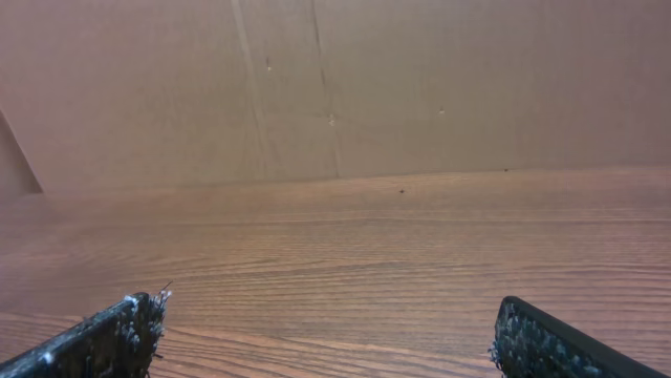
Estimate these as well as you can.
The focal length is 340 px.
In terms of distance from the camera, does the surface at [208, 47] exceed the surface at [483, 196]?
yes
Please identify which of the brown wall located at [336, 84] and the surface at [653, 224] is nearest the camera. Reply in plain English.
I'd say the surface at [653, 224].
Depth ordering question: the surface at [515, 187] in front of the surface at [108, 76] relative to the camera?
yes
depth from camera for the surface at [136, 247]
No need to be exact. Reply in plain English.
That's 54 cm.
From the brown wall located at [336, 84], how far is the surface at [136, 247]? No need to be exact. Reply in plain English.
It comes to 42 cm.
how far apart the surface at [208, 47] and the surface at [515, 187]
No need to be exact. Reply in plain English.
Roughly 58 cm in a straight line.
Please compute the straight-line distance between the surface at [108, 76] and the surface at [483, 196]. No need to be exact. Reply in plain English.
Looks like 75 cm.
